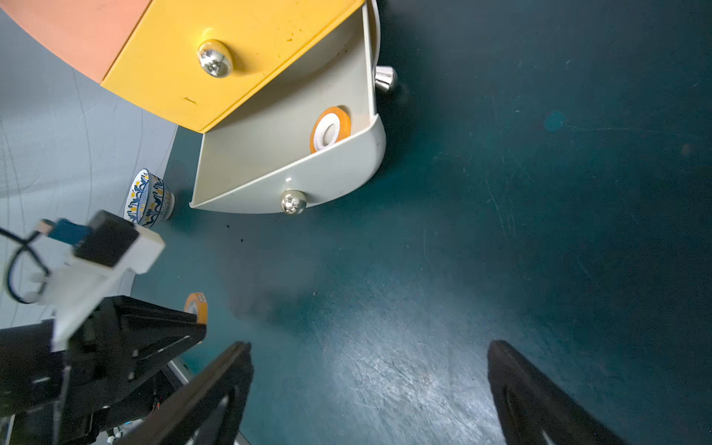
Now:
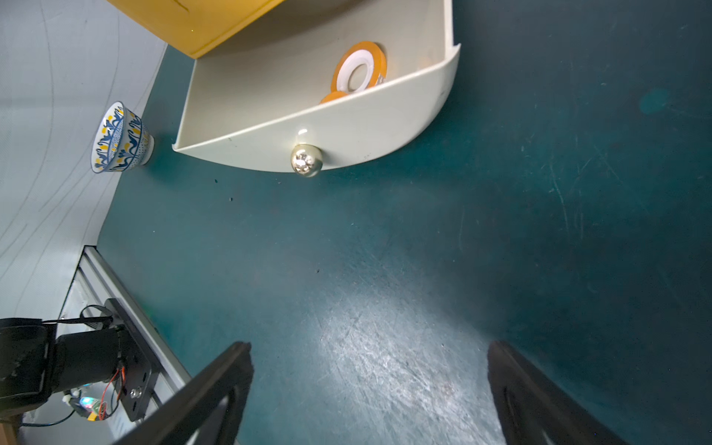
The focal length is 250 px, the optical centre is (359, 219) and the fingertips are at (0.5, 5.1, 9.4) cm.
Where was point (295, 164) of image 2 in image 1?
[284, 206]
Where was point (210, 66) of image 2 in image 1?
[216, 137]
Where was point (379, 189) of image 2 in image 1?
[358, 216]
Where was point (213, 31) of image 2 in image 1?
[214, 114]
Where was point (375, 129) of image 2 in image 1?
[341, 172]
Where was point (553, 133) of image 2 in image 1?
[485, 154]
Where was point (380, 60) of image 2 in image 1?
[344, 119]
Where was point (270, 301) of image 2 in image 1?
[279, 325]
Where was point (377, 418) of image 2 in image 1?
[373, 415]
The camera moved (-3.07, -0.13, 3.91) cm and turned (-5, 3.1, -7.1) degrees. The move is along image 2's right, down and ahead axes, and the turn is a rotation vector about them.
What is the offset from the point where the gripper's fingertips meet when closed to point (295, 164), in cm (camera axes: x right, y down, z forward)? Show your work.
Match in image 1: (284, 206)
Lens distortion: small
Without the rotation = (284, 206) rotated by (5, -3.1, 7.1) degrees = (272, 173)
Disparity in x = 272 − 295 = -23 px
Pixels from centre = 272 − 359 = -87 px
Depth = (focal length × move right − pixels from centre × move ahead) / disparity = (250 × (-3.07) − (-87) × 3.91) / (-23) = (-767.5 − (-340.17)) / (-23) = -427.33 / (-23) = 18.6 cm
Right of the camera ≈ -4.8 cm
Down from the camera ≈ -3.8 cm
From the fingertips = (right, down, depth) − fingertips = (-4.8, -3.8, 18.6) − (0.5, 5.1, 9.4) = (-5.3, -8.9, 9.2) cm
Between the fingers? no
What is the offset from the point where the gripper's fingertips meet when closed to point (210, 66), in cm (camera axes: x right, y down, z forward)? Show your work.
Match in image 1: (216, 137)
Lens distortion: small, but non-square pixels can throw off triangulation
Depth by eye ≈ 22.6 cm
Right of the camera ≈ -13.5 cm
Down from the camera ≈ -12.9 cm
From the fingertips = (right, down, depth) − fingertips = (-13.5, -12.9, 22.6) − (0.5, 5.1, 9.4) = (-14.0, -18.0, 13.2) cm
Between the fingers? no
